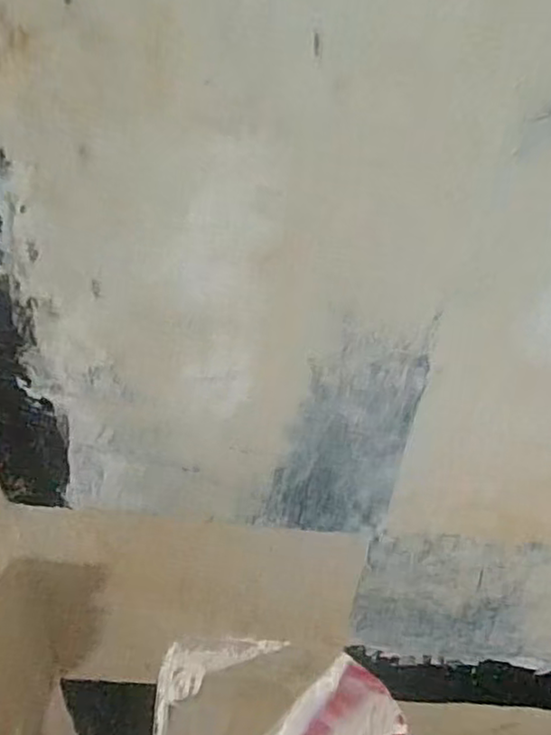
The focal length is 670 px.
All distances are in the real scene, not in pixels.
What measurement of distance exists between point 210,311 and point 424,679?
663mm

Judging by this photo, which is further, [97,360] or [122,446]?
[122,446]

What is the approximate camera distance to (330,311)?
1.784 feet

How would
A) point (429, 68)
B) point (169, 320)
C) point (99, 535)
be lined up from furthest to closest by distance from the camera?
point (99, 535)
point (169, 320)
point (429, 68)

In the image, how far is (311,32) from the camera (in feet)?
1.408

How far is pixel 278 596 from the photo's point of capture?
80.1 cm

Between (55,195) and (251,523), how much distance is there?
37.3 cm

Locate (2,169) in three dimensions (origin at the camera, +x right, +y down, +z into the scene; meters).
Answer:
(-0.185, -0.131, 0.488)

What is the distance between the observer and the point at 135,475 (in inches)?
26.29

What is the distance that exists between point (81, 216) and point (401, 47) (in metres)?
0.242

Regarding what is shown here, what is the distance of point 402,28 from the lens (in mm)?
426

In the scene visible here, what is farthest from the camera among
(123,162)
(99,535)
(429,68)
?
(99,535)

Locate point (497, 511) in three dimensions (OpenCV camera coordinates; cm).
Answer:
(23.1, 15.0, 67.4)

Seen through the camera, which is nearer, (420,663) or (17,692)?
(17,692)

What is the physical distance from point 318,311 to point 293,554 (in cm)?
33.0

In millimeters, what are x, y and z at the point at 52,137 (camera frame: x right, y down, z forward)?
(-146, -147, 473)

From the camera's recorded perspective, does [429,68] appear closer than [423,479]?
Yes

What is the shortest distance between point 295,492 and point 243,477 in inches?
2.24

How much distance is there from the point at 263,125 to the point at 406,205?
0.366 feet

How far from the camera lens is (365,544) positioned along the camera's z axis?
71.6cm

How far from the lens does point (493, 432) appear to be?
1.992ft

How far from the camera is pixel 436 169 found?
0.474 metres

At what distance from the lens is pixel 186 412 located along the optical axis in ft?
2.003
